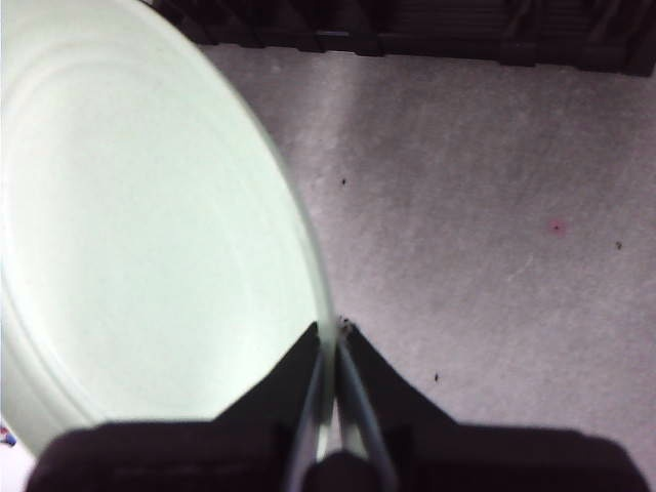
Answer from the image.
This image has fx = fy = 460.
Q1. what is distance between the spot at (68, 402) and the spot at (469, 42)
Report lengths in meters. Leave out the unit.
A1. 0.318

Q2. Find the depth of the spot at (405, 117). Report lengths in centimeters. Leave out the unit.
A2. 35.6

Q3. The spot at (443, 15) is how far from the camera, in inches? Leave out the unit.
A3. 13.3

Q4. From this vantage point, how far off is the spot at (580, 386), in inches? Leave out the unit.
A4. 11.8

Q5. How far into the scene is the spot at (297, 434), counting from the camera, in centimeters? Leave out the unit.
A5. 7.9

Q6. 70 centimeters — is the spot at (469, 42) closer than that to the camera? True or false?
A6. true

